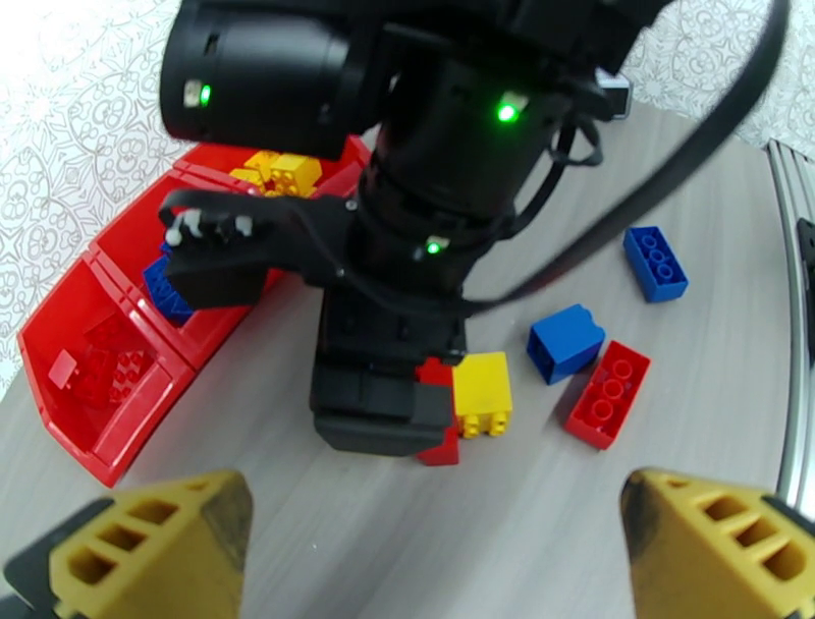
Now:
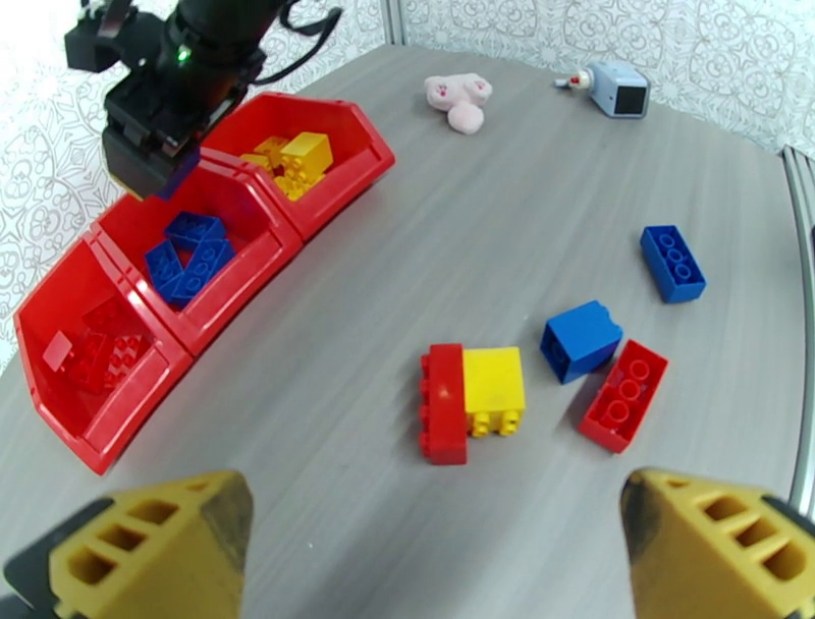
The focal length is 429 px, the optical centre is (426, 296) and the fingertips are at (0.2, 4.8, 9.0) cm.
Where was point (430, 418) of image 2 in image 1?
[422, 422]
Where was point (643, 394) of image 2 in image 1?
[626, 392]
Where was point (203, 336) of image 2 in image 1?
[203, 350]
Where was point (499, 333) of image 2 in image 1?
[486, 338]
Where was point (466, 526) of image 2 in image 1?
[460, 523]
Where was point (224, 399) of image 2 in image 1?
[226, 410]
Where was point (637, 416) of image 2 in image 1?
[621, 414]
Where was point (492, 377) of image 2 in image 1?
[480, 381]
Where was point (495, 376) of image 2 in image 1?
[483, 380]
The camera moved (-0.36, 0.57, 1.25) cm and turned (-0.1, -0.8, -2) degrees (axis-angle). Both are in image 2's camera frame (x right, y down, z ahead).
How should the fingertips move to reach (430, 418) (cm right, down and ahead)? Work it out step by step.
Same point in image 1: (422, 422)
Lens distortion: small
Without the rotation = (422, 422) rotated by (0.1, 0.8, 2) degrees = (424, 421)
Parallax in x = 424 − 430 = -6 px, too small to triangulate
Depth by eye ≈ 21.7 cm
Right of the camera ≈ 0.2 cm
Down from the camera ≈ 6.4 cm
From the fingertips = (right, down, depth) − fingertips = (0.2, 6.4, 21.7) − (0.2, 4.8, 9.0) = (0.0, 1.6, 12.7) cm
If I closed now, would that point be between the fingertips? no
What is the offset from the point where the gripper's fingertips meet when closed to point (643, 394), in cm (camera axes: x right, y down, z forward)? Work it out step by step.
Same point in image 1: (626, 392)
Lens distortion: too large to triangulate
Depth by eye ≈ 22.7 cm
Right of the camera ≈ 13.0 cm
Down from the camera ≈ 5.9 cm
From the fingertips = (right, down, depth) − fingertips = (13.0, 5.9, 22.7) − (0.2, 4.8, 9.0) = (12.8, 1.1, 13.7) cm
If I closed now, would that point be between the fingertips? no
